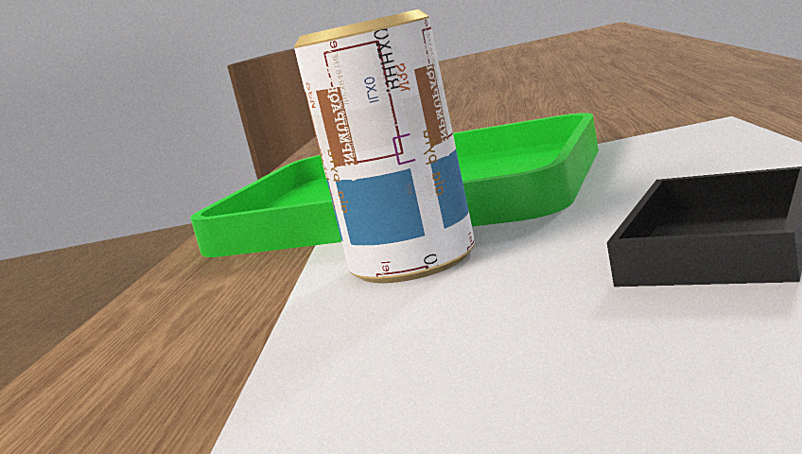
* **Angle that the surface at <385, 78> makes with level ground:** 90 degrees
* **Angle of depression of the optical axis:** 14 degrees
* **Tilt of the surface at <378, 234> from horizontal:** 90 degrees
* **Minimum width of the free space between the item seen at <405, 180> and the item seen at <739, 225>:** 0.082 meters
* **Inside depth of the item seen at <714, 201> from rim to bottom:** 0.015 meters
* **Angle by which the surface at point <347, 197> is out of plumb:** 0 degrees
